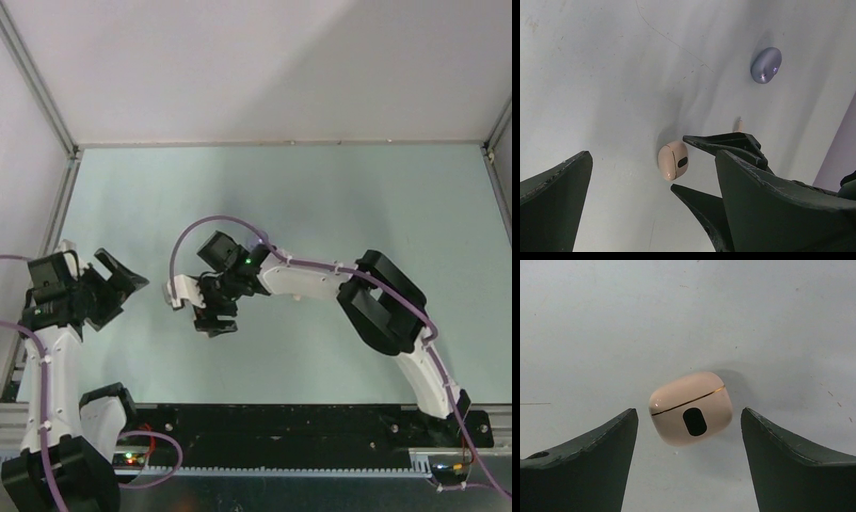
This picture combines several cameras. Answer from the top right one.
Along the tool axis, the purple case at (766, 64) sits beyond the tool tip by twenty-three centimetres.
With respect to the fingers, the purple case at (766, 64) is located on the right.
